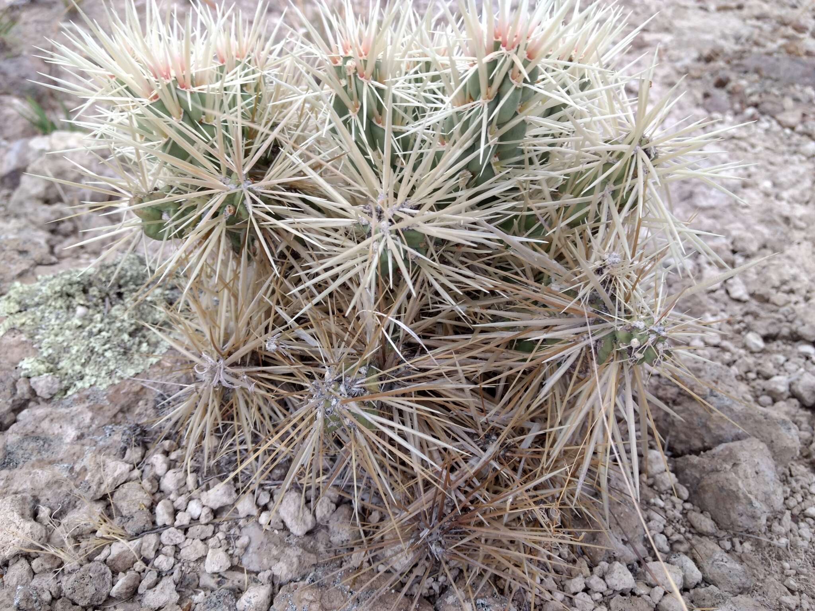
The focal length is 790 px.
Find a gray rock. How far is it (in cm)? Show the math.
Location: (724, 425)
Endpoints: (654, 413), (799, 439)
Span in the image = sqrt((799 - 654)^2 + (439 - 413)^2) = 147 px
Actual span: about 6.5 cm
Distance = focal length * actual span / span in the image = 790 * 6.5 / 147 = 34.9 cm
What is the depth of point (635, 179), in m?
0.278
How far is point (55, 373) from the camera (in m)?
0.352
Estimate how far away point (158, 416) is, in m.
0.341
